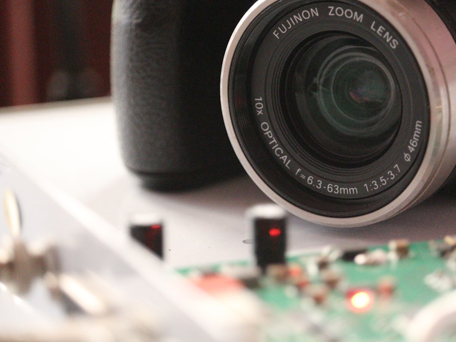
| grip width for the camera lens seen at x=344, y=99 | 28 mm. |
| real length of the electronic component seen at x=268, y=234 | 11 mm. |
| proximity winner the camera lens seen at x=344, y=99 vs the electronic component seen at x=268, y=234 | The electronic component. |
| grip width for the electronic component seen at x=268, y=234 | 6 mm. |
